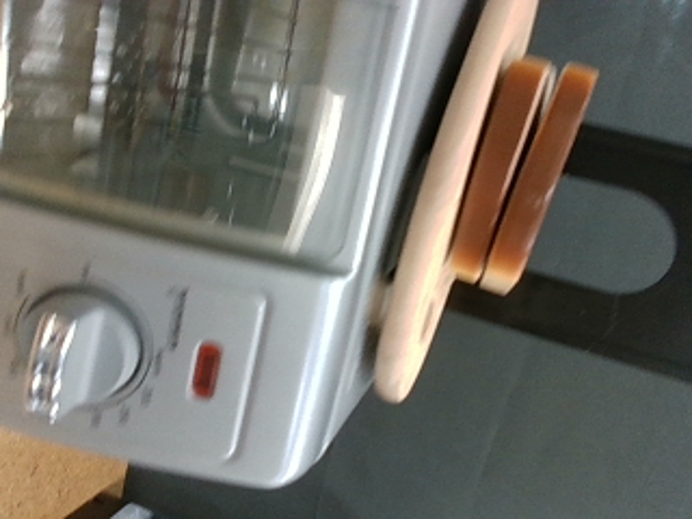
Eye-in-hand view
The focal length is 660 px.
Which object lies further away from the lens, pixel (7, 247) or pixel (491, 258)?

pixel (491, 258)

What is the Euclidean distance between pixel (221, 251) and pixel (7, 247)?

2.6in

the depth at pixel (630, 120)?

18.6in

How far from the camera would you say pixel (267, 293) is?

7.9in

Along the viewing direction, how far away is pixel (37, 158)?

8.2in

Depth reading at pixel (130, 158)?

8.2in

